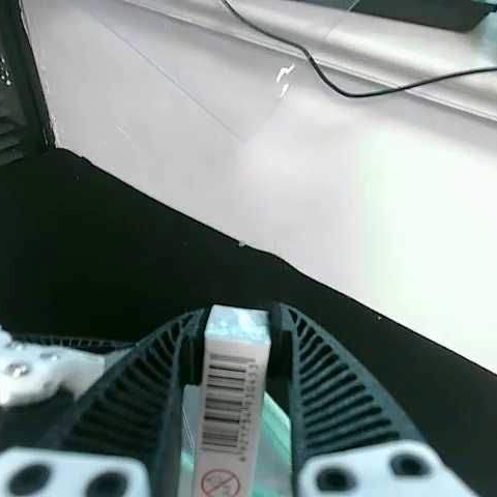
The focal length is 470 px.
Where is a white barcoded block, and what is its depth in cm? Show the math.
Pixel: (227, 398)
Opposite edges: (200, 400), (262, 406)
Span in the image = √((262 − 200)² + (406 − 400)²) = 62 px
True span ≈ 1.6 cm
Depth = focal length × true span / span in the image = 470 × 1.6 / 62 = 12.1 cm
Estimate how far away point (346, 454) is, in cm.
8.0
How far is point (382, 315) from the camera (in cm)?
49.7
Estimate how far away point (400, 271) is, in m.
0.437
